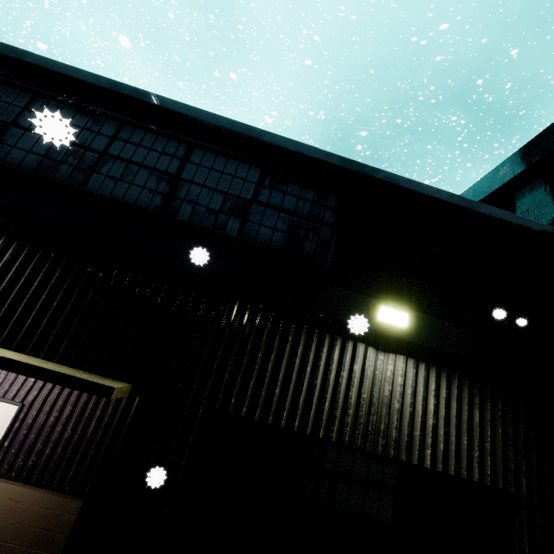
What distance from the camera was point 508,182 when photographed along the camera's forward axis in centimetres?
691

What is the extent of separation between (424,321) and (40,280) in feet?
17.3

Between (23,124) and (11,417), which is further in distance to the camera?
(11,417)

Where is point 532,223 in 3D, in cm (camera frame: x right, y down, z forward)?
(447, -93, 484)

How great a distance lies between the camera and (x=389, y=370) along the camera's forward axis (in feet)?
12.5

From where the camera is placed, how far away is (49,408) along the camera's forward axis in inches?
187

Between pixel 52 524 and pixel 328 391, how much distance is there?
4816 millimetres

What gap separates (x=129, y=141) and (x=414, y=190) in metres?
4.81

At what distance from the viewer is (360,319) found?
2.11 meters

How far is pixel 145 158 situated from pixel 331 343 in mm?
4058

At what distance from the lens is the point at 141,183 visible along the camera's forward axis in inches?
169

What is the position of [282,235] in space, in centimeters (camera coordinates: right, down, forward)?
(9, -66, 438)

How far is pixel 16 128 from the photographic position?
14.1 ft

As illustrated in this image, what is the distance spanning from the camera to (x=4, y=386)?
188 inches

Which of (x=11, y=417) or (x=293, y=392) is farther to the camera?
(x=11, y=417)

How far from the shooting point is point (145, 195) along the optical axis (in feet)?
14.0

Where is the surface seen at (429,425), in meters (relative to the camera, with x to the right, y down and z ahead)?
(2.01, 1.96, 3.65)

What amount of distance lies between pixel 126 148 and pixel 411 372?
18.1 feet

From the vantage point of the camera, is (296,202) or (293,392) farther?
(296,202)

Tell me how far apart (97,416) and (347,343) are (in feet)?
14.7

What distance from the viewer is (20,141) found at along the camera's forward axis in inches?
167
